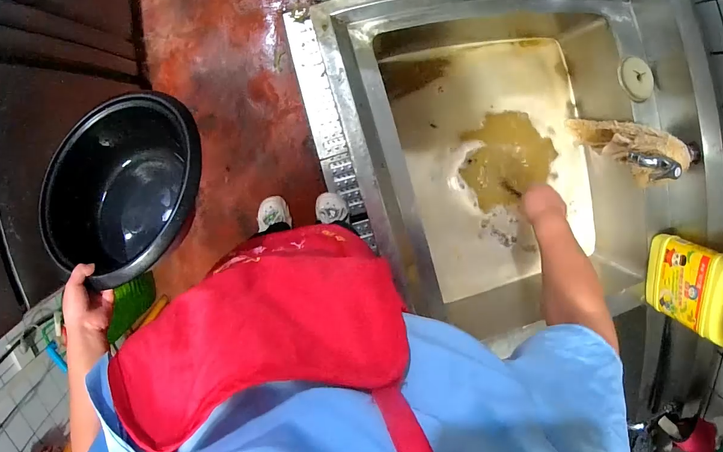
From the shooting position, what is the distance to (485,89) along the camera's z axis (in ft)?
2.116

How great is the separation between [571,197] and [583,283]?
38.9 cm

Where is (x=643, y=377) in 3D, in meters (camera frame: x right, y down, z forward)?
(0.614, 0.313, 0.581)

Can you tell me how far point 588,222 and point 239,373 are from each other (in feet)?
2.519

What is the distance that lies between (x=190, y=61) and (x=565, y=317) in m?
1.293

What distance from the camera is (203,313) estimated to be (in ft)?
0.775

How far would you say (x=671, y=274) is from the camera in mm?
452

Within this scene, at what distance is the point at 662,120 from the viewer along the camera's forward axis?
46.9 cm

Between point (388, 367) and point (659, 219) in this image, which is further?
point (659, 219)

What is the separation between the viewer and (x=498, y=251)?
0.712 meters

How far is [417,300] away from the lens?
53.9 centimetres

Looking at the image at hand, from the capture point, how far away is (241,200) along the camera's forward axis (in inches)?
48.13

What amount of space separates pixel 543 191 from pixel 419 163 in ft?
0.776

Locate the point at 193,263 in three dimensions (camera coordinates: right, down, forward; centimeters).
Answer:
(-61.6, 11.6, 124.6)

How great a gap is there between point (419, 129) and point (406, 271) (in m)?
0.278

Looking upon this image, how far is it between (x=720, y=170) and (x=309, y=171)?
112.1cm

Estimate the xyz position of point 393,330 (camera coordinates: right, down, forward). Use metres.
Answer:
(0.021, 0.069, 0.239)

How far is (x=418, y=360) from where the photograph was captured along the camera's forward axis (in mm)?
225

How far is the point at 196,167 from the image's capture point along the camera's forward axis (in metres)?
0.483
